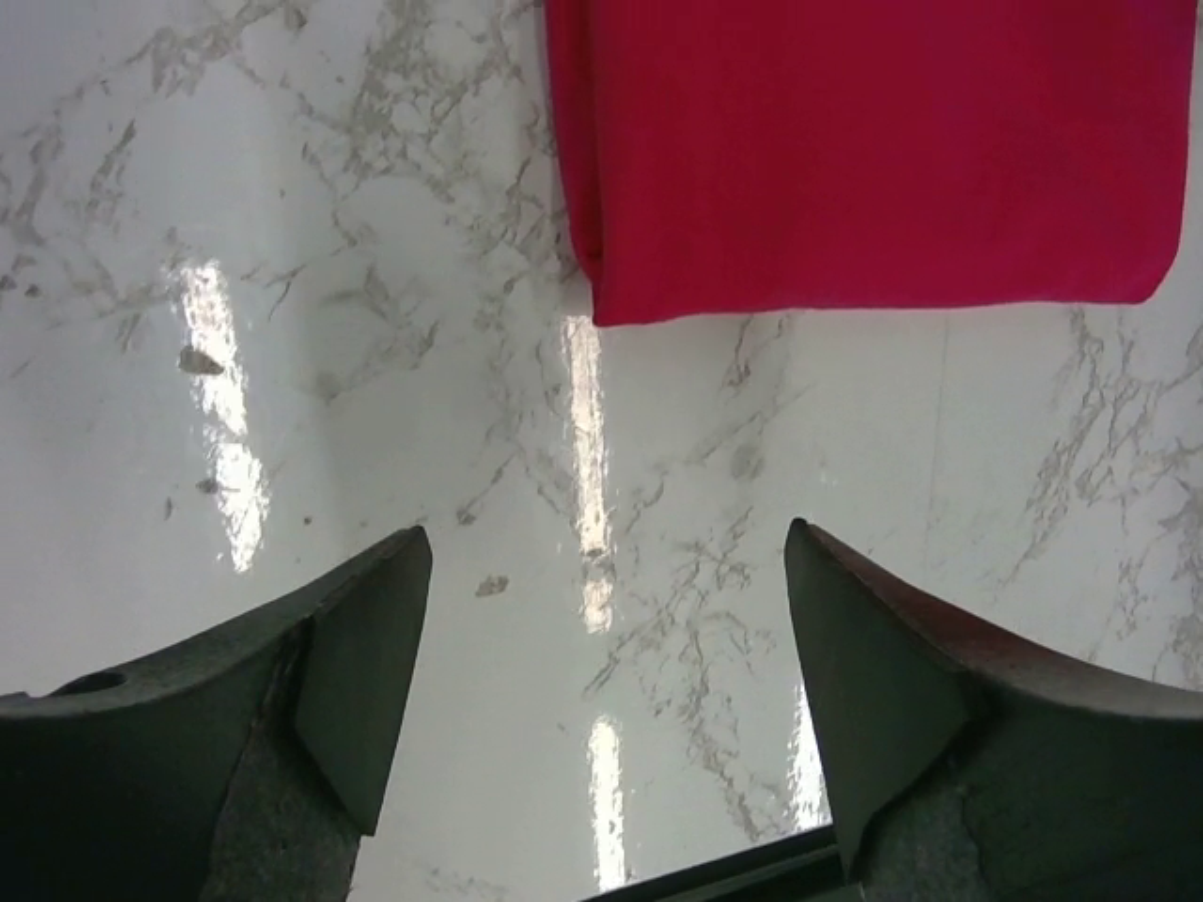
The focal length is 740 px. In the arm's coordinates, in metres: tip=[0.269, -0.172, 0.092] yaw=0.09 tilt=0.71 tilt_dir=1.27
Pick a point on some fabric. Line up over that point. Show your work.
Fabric: pixel (771, 155)
Where the gripper would land: (524, 458)
Gap right in the picture ≈ 0.065 m
Gap up in the picture ≈ 0.087 m
Picture right, in the arm's axes = (cos(yaw), sin(yaw)) = (cos(0.09), sin(0.09)) = (0.996, 0.090)
Picture up, in the arm's axes = (-sin(yaw), cos(yaw)) = (-0.090, 0.996)
Move = gap right * picture right + gap up * picture up = 0.065 * (0.996, 0.090) + 0.087 * (-0.090, 0.996) = (0.057, 0.093) m
Target = tip + move = (0.269, -0.172) + (0.057, 0.093) = (0.326, -0.079) m
Distance to move = sqrt(0.057^2 + 0.093^2) = 0.109 m
Lined up before moving (within 0.02 m)? 0.109 >= 0.02, so no
